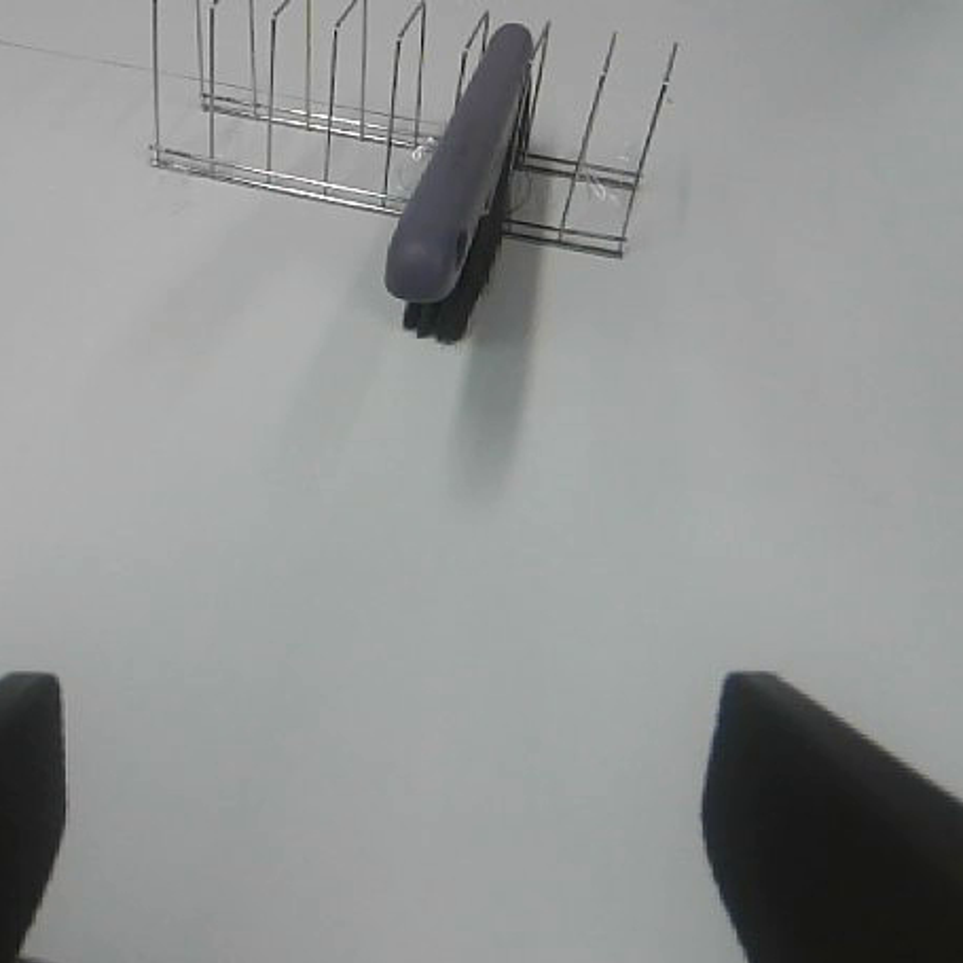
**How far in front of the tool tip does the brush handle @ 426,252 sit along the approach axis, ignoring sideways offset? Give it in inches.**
About 11.6in.

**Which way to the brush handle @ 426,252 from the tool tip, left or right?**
Right.

